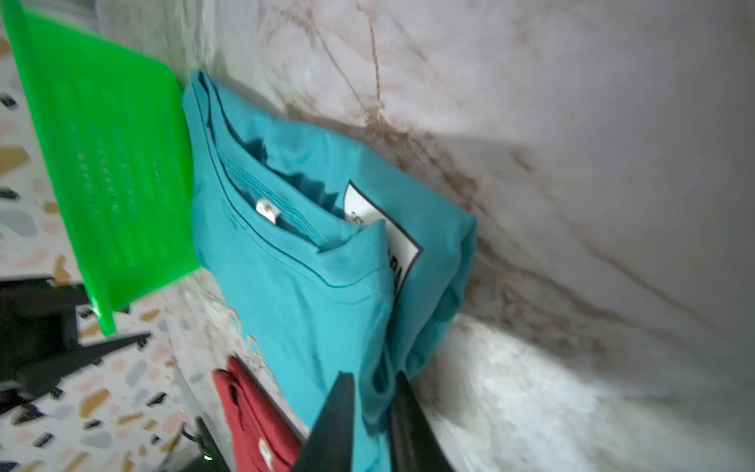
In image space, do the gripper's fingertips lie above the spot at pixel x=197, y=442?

Yes.

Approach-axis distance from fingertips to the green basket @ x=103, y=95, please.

Close to 154 millimetres.

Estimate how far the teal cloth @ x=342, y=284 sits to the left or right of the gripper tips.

15 millimetres left.

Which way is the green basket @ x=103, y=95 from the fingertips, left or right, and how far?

Just about 202 millimetres left.

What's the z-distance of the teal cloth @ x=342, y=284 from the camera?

Around 122 millimetres.

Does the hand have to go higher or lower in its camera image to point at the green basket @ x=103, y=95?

Go up.

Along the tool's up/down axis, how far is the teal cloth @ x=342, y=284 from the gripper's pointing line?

Roughly 14 millimetres up.

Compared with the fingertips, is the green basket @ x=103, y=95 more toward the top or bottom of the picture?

The green basket @ x=103, y=95 is closer to the top edge than the fingertips.

